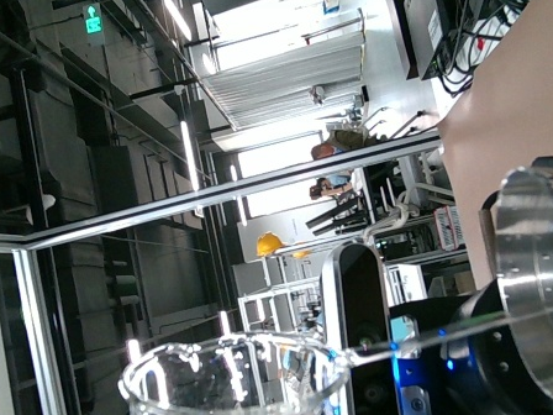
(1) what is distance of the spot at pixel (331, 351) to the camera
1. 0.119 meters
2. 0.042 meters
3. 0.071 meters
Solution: 1. 0.119 meters
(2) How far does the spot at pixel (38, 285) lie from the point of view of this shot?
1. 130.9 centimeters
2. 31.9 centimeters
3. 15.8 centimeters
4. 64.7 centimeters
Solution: 1. 130.9 centimeters
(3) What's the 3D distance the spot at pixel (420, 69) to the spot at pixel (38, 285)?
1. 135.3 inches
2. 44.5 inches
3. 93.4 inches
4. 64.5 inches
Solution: 2. 44.5 inches
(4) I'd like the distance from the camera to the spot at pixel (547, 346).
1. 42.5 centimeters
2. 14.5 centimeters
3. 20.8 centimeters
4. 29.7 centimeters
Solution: 2. 14.5 centimeters
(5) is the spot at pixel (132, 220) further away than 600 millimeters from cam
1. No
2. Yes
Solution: 2. Yes
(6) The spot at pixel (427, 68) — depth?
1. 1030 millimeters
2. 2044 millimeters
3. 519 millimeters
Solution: 1. 1030 millimeters
